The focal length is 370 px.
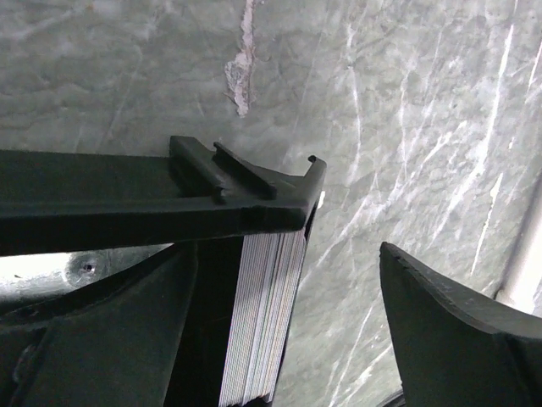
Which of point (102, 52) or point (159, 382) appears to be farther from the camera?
point (102, 52)

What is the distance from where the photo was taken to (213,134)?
166mm

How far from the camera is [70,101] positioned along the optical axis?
0.14m

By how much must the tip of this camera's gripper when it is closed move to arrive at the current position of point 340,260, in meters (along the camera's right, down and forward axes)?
(0.039, 0.019, 0.085)

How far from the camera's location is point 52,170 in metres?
0.12

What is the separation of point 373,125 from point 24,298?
18.4 cm

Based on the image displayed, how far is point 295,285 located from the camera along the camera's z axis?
0.467ft

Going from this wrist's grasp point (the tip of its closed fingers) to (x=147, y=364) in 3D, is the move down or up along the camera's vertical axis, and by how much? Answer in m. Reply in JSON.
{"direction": "down", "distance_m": 0.027}

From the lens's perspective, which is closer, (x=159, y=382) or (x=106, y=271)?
(x=159, y=382)

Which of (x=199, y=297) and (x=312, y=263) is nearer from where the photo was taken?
(x=199, y=297)

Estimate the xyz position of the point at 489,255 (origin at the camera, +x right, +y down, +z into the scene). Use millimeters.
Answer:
(205, 49, 323)

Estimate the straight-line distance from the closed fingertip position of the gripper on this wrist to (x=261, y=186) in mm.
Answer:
44

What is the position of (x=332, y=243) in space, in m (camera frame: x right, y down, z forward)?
(0.039, 0.025, 0.225)

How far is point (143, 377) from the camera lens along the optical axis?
103mm

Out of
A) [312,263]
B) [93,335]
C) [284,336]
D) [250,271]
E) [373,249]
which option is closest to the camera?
[93,335]

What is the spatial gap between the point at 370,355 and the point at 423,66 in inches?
8.80

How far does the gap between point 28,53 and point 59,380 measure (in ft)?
0.36

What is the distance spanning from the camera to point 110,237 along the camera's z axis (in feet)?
0.27

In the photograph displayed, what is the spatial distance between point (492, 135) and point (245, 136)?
0.20 metres

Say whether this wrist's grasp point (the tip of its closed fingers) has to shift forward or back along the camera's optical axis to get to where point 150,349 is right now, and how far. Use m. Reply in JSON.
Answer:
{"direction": "back", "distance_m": 0.042}

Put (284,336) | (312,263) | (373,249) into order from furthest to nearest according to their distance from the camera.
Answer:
(373,249), (312,263), (284,336)

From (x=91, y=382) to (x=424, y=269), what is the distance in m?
0.09

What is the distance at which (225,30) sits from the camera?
0.15 meters

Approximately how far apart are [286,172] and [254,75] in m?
0.05

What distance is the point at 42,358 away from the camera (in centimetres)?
6.4

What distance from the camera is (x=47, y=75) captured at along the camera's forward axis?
0.13m

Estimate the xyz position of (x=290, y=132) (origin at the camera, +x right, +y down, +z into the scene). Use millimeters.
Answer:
(10, -35, 182)
